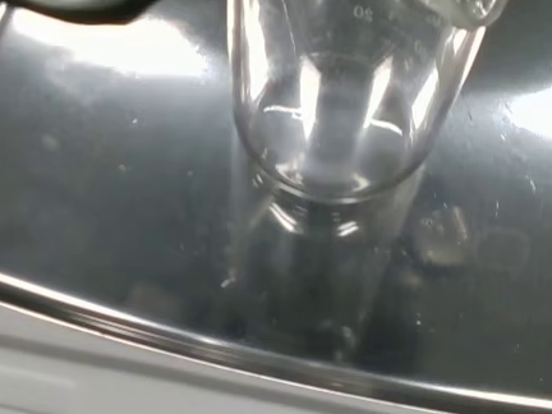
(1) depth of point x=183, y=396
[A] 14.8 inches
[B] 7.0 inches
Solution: [B]
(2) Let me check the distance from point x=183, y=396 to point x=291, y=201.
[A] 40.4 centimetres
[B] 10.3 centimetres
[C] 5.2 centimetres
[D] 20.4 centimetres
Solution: [C]
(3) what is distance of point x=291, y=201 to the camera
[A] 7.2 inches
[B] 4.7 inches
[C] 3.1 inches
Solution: [A]
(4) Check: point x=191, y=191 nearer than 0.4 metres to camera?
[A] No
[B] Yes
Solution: [B]
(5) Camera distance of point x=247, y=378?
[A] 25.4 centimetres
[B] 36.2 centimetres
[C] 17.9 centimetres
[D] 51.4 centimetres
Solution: [C]
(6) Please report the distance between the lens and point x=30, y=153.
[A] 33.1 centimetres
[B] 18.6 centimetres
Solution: [B]
